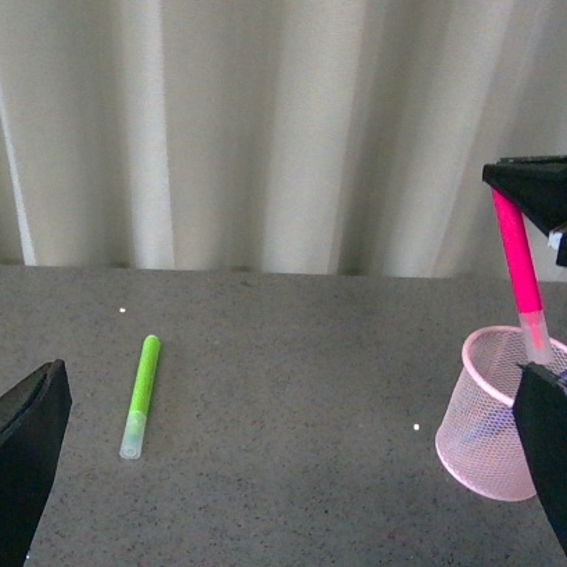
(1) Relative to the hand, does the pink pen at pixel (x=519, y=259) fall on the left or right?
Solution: right
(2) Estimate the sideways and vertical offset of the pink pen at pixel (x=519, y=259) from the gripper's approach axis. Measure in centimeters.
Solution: right 16.8 centimeters / down 9.8 centimeters
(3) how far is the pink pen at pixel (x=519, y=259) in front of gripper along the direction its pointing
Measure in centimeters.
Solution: ~22.2 centimeters
